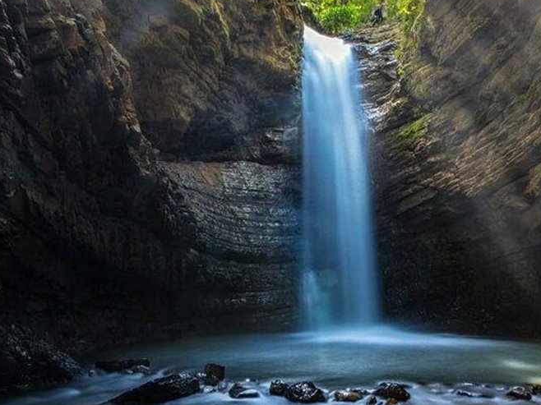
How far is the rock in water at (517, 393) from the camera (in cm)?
698.0
